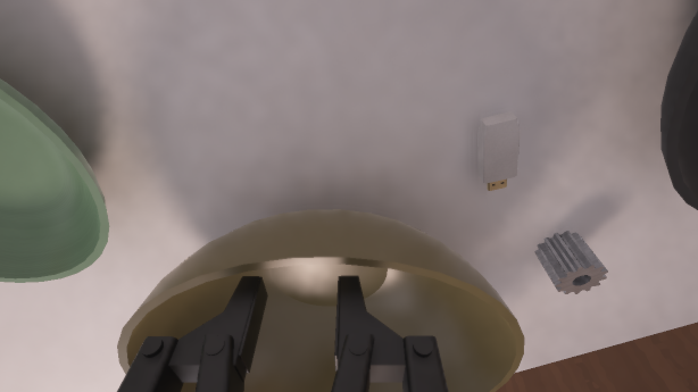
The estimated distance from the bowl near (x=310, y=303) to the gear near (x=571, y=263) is 14.0 centimeters.
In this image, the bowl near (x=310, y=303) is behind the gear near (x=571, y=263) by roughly 3.9 centimeters.
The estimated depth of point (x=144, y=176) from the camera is 13.9 centimeters.
